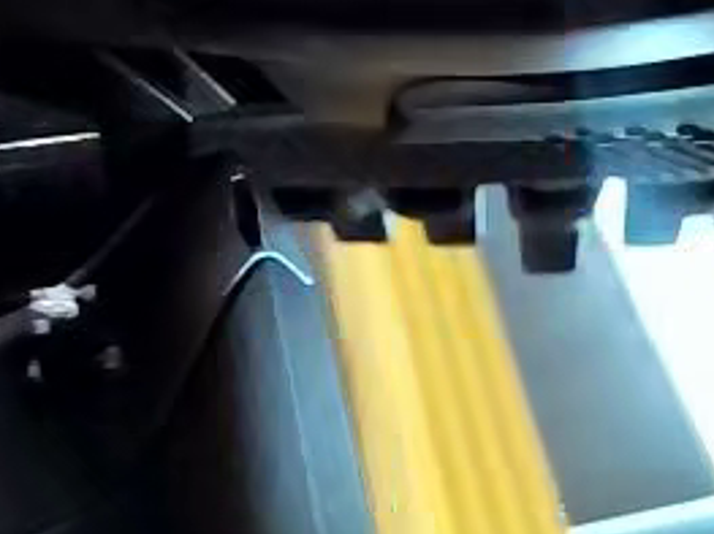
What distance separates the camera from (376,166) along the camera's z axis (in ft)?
0.255

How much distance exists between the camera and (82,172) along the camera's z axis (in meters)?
0.071

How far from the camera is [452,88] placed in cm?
6.2

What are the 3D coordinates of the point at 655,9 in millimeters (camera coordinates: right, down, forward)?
(20, -17, 54)

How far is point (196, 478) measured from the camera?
6.4 cm

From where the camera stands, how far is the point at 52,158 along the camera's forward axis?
0.234 feet

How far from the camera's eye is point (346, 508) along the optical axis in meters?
0.099

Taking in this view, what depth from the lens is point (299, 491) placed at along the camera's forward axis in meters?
0.082

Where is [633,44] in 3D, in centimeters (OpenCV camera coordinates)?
(1.9, -1.5, 5.6)

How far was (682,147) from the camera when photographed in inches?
2.75

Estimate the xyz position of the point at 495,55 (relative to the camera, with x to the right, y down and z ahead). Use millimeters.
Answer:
(10, -15, 57)

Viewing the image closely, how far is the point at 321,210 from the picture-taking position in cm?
9.2
